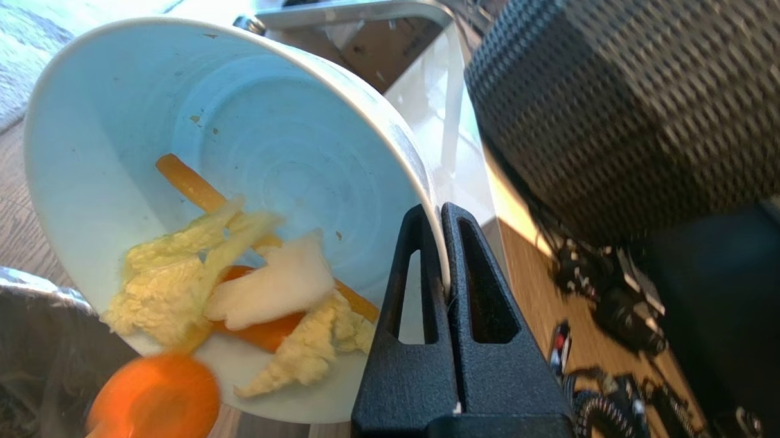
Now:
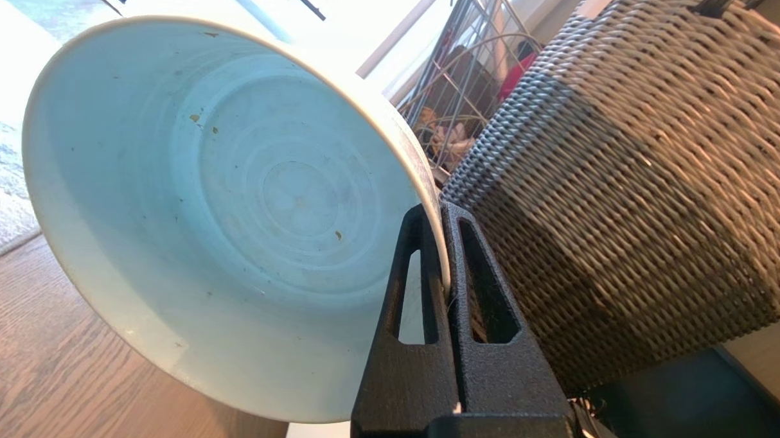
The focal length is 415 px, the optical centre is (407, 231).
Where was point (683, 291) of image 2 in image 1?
[763, 135]
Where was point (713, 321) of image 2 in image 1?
out of view
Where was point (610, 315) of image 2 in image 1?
[674, 162]
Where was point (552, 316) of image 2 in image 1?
[609, 163]
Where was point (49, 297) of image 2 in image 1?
hidden
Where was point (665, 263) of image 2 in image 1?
[752, 102]
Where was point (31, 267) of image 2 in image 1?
hidden
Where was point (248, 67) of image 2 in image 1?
moved
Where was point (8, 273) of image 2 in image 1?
hidden
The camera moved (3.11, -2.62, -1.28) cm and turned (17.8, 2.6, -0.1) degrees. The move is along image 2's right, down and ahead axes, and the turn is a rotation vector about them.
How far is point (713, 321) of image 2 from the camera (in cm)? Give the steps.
Same point in image 1: out of view, so can't triangulate
Estimated depth ≈ 41.3 cm
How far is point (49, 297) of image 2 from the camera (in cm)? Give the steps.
Same point in image 1: hidden, so can't triangulate
Estimated depth ≈ 53.3 cm
